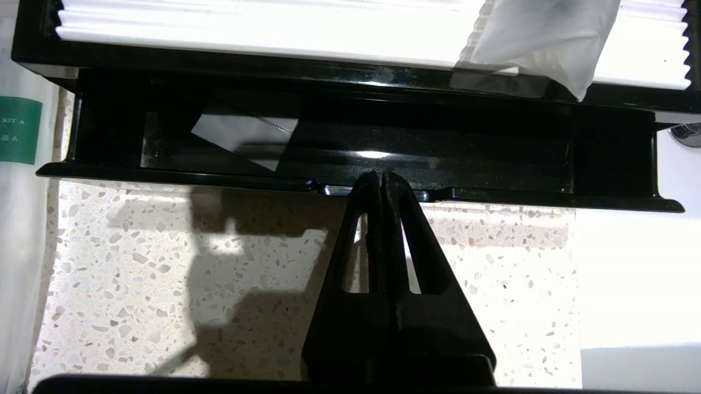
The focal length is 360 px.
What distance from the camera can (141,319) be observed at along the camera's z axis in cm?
15.8

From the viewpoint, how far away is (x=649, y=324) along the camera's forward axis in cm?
30.9

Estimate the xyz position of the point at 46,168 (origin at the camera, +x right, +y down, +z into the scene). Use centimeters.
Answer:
(-9.2, -0.9, 10.7)

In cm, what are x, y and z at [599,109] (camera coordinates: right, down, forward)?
(8.2, -2.9, 11.4)

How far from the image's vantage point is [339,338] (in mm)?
70

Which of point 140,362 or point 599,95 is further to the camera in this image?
point 140,362

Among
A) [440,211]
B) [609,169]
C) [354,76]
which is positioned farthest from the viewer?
[440,211]

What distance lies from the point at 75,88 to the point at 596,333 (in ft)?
1.26

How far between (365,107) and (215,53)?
66mm

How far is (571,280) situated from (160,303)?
0.646 feet

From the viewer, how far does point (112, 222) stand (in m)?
0.16

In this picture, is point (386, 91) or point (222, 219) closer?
point (386, 91)

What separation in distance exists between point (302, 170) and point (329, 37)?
64 millimetres

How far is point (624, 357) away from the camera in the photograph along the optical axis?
0.29 metres

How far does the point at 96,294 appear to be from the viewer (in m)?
0.16

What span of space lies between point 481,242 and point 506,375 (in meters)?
0.07

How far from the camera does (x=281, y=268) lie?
0.17 meters

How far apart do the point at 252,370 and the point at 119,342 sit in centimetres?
6.0

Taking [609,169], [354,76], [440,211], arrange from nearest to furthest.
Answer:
1. [354,76]
2. [609,169]
3. [440,211]

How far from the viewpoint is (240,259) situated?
16.4 centimetres

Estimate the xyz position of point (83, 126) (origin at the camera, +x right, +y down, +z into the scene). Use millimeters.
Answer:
(-87, -24, 115)

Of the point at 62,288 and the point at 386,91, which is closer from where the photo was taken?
the point at 386,91

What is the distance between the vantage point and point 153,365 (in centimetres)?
15.6
